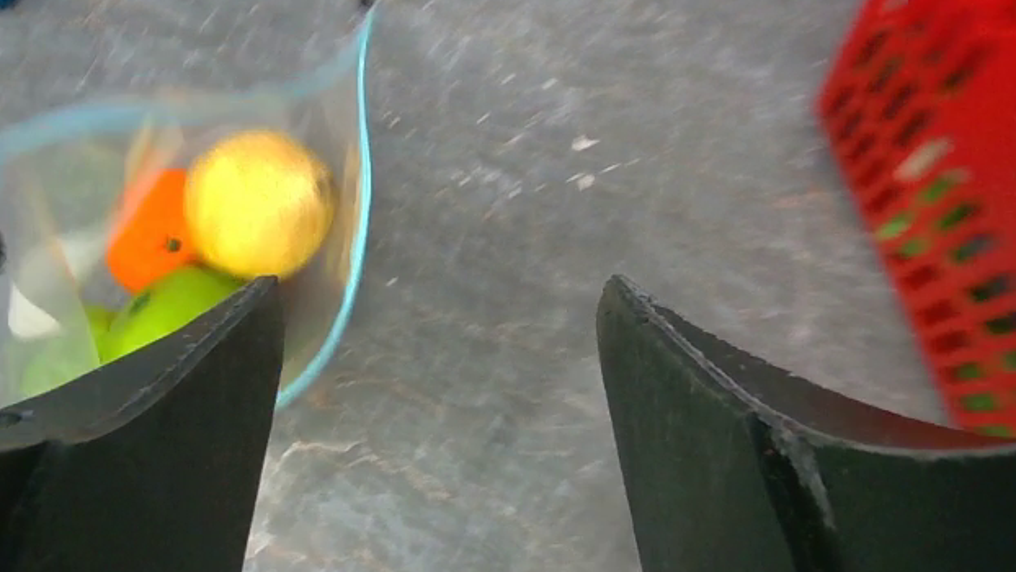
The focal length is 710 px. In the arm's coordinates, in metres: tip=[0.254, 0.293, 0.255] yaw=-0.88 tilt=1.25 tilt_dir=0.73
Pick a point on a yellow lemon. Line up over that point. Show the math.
Yellow lemon: at (260, 183)
Spot straight below the gripper: (488, 404)
Error right in the image ~ -0.096 m
Error up in the image ~ 0.086 m
Image right, in the arm's axes = (cos(yaw), sin(yaw)) = (cos(-0.88), sin(-0.88)) = (0.637, -0.771)
Image up, in the arm's axes = (-sin(yaw), cos(yaw)) = (0.771, 0.637)
Move = error right * image right + error up * image up = -0.096 * (0.637, -0.771) + 0.086 * (0.771, 0.637) = (0.005, 0.129) m
Goal = tip + move = (0.254, 0.293) + (0.005, 0.129) = (0.259, 0.422) m
Length of the move = sqrt(0.005**2 + 0.129**2) = 0.129 m
Lined up before moving (within 0.02 m)? 0.129 >= 0.02, so no
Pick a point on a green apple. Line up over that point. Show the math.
Green apple: at (193, 288)
Spot straight below the gripper: (488, 404)
Error right in the image ~ -0.128 m
Error up in the image ~ 0.042 m
Image right, in the arm's axes = (cos(yaw), sin(yaw)) = (cos(-0.88), sin(-0.88)) = (0.637, -0.771)
Image up, in the arm's axes = (-sin(yaw), cos(yaw)) = (0.771, 0.637)
Move = error right * image right + error up * image up = -0.128 * (0.637, -0.771) + 0.042 * (0.771, 0.637) = (-0.049, 0.125) m
Goal = tip + move = (0.254, 0.293) + (-0.049, 0.125) = (0.205, 0.418) m
Length of the move = sqrt((-0.049)**2 + 0.125**2) = 0.134 m
Lined up before moving (within 0.02 m)? 0.134 >= 0.02, so no
